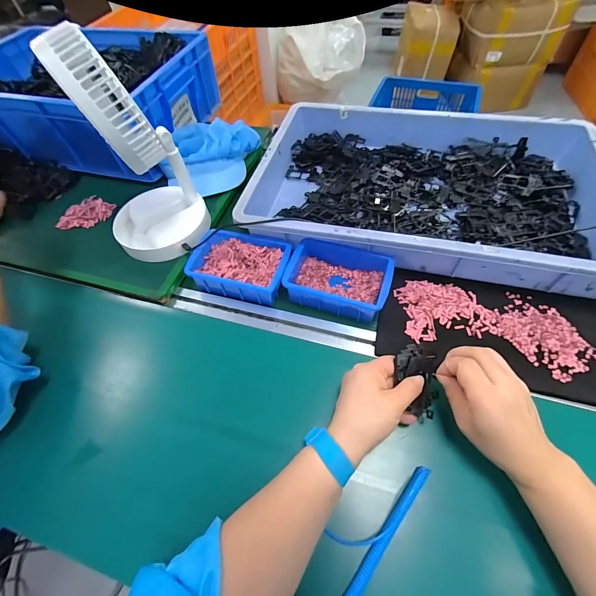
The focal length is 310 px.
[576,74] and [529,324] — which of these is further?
[576,74]

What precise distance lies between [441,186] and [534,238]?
176 millimetres

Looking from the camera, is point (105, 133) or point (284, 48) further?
point (284, 48)

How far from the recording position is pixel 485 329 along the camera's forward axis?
0.424 m

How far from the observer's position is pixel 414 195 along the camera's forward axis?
0.556 meters

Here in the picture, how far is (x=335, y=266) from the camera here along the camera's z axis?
0.498 m

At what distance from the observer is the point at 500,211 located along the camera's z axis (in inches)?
20.45

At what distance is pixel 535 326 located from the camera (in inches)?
16.42

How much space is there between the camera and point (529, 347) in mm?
403

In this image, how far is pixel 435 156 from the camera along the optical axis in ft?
1.985

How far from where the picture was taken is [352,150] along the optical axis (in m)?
0.625

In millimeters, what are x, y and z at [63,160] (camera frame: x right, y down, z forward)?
(-469, -274, 617)

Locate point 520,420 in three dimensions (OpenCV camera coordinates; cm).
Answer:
(21.0, 11.5, 29.1)

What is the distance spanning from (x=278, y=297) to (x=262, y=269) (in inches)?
2.01

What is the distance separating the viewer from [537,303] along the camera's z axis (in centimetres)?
44.1

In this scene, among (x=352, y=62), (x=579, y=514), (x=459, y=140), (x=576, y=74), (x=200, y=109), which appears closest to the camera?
(x=579, y=514)

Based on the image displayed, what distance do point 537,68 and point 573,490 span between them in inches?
89.53

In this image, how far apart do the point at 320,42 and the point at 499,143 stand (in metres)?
0.882

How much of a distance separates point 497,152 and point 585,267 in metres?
0.330

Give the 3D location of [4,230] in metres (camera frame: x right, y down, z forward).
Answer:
(-0.500, -0.115, 0.526)

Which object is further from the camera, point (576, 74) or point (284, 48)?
point (576, 74)

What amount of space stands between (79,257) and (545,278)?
71.6cm

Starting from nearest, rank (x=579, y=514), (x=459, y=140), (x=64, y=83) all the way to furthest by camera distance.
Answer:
(x=579, y=514) < (x=64, y=83) < (x=459, y=140)
